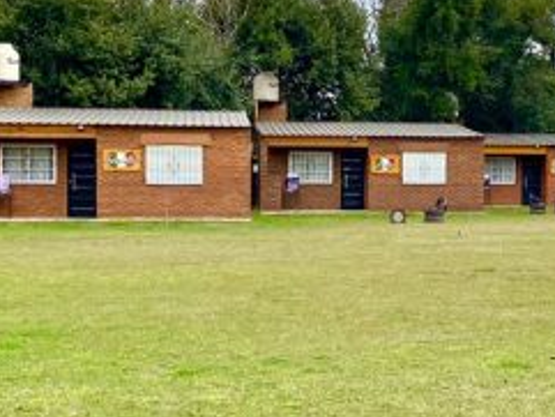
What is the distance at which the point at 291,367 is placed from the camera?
9285mm

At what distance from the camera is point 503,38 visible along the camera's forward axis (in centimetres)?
5384

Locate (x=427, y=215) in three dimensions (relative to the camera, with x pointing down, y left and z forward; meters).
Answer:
(0.19, -4.25, 37.18)

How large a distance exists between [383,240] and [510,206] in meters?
22.9

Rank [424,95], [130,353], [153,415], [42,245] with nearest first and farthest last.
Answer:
[153,415] → [130,353] → [42,245] → [424,95]

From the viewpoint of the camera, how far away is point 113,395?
8249 mm

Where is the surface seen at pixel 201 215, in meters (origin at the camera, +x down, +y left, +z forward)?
(0.20, 2.02, 36.65)

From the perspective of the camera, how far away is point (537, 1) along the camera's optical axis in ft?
176

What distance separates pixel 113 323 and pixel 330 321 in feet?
6.35

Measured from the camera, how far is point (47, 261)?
2062 centimetres

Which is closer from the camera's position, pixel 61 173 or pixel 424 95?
pixel 61 173

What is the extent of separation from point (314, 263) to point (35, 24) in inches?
1003

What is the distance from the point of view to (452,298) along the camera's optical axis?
559 inches

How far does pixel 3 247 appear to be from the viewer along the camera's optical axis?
24519 millimetres

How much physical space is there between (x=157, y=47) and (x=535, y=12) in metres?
17.9

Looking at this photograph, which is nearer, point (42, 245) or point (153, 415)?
point (153, 415)

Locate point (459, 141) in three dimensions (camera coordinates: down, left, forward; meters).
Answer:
(-2.21, -6.01, 43.26)

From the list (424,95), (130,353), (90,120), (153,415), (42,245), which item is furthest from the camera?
(424,95)

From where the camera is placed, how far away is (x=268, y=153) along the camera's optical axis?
137ft

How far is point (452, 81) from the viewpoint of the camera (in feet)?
171

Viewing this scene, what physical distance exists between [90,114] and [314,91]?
15.3m

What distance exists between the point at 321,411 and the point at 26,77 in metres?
36.7
